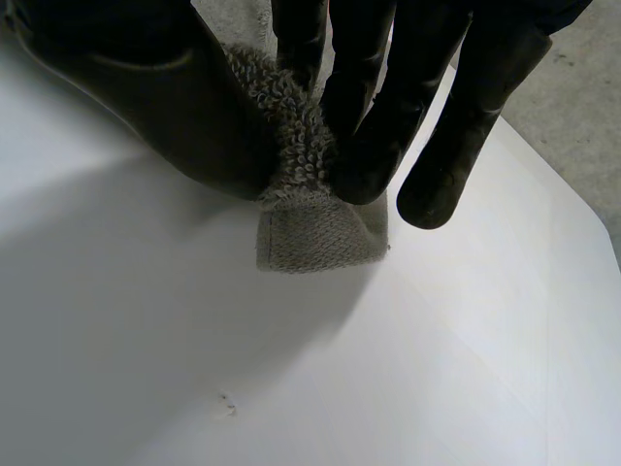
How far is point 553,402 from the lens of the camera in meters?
0.20

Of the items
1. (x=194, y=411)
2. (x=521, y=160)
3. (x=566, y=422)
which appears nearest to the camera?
(x=194, y=411)

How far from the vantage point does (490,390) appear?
0.575 feet

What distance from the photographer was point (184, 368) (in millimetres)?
108

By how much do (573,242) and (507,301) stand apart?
24.8cm

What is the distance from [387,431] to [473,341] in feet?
0.27

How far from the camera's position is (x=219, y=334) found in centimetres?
11.9

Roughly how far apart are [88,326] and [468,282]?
0.623ft

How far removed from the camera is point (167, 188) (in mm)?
142

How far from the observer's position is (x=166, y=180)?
0.473ft

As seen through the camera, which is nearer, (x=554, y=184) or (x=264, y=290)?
(x=264, y=290)

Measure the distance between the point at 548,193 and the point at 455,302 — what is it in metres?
0.36

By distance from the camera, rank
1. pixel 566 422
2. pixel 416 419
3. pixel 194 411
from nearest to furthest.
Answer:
pixel 194 411, pixel 416 419, pixel 566 422

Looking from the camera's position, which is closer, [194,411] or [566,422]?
[194,411]

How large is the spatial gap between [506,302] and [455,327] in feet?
0.21

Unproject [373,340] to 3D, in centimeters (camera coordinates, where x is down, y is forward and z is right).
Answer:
(4.4, 15.1, 2.6)

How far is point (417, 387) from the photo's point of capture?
0.15m

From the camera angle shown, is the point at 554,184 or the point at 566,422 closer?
the point at 566,422

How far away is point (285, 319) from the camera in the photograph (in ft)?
0.44

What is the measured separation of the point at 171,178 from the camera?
146mm

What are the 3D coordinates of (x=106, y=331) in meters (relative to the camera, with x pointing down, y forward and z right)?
(0.028, 0.103, -0.055)

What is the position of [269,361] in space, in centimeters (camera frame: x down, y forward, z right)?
(4.2, 12.3, -1.2)

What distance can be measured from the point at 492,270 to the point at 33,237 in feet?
0.79
